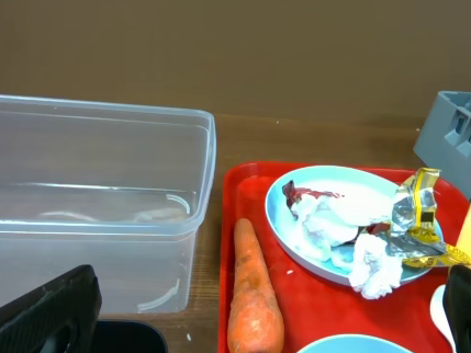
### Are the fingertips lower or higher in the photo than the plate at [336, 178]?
Lower.

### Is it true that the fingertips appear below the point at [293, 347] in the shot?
No.

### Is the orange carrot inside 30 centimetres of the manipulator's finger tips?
Yes.

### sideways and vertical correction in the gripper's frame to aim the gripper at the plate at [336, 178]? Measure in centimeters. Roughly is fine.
8 to the right / 15 down

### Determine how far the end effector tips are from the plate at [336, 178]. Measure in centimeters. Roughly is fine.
36

